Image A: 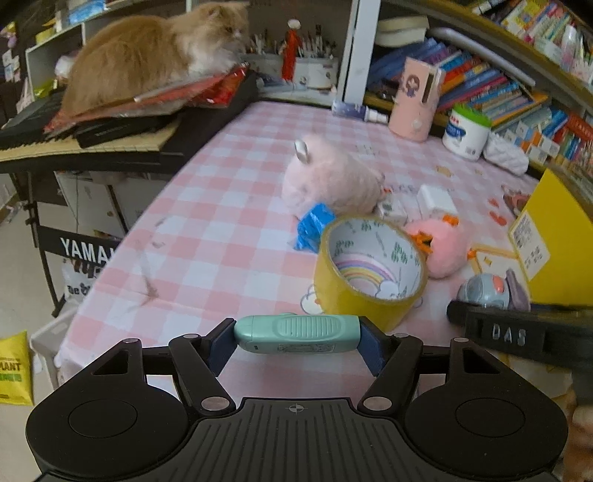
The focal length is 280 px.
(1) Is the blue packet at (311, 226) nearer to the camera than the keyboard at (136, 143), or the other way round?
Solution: The blue packet.
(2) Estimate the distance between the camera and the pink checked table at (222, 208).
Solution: 10.9 inches.
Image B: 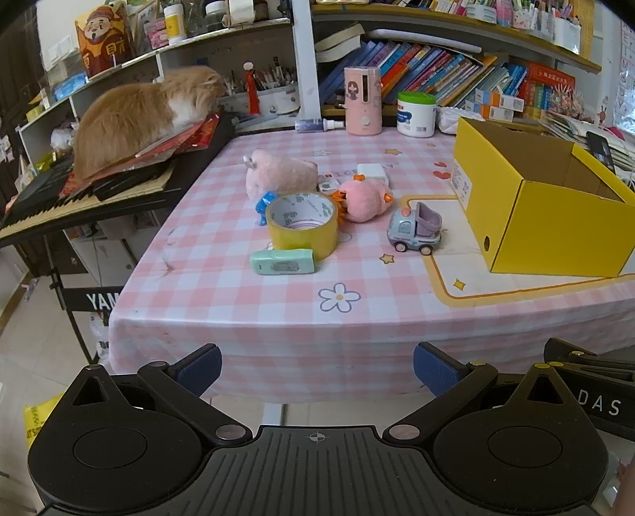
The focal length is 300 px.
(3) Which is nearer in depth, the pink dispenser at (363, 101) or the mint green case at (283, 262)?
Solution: The mint green case.
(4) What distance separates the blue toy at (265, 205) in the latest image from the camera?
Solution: 13.8 inches.
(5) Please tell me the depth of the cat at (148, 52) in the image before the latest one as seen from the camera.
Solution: 13.7 inches.
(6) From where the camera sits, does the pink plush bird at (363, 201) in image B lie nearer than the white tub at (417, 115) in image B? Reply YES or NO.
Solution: YES.
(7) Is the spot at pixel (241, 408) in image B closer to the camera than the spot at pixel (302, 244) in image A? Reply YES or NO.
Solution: NO.
